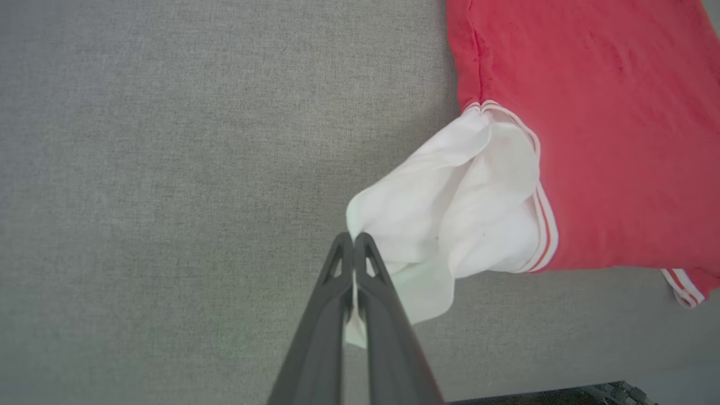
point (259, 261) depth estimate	16.5 cm
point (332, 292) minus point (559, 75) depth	-13.0 cm
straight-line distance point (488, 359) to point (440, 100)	18.0 cm
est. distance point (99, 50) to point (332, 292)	23.1 cm
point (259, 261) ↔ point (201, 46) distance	15.1 cm
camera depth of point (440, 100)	19.1 cm
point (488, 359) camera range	18.0 cm
